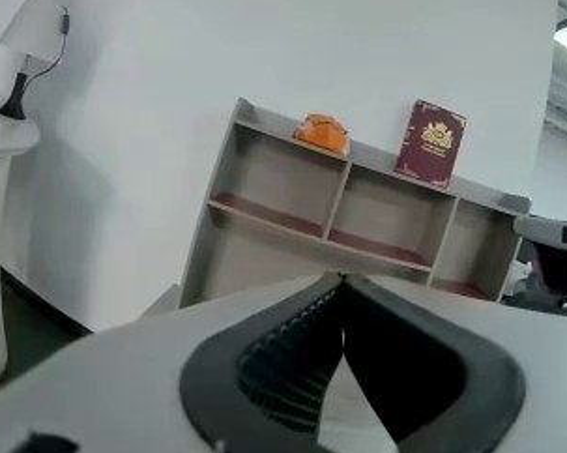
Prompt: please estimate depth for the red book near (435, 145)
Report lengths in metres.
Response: It's about 0.704 metres away.

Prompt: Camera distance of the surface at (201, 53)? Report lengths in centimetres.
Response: Its depth is about 75.6 centimetres.

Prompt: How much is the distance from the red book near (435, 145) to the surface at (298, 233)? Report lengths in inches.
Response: 17.9 inches or so.

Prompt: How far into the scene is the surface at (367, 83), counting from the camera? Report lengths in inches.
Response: About 28.6 inches from the camera.

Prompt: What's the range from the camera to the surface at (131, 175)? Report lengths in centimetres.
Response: Roughly 87.7 centimetres.

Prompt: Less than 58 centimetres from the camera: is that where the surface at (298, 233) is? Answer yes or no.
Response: no

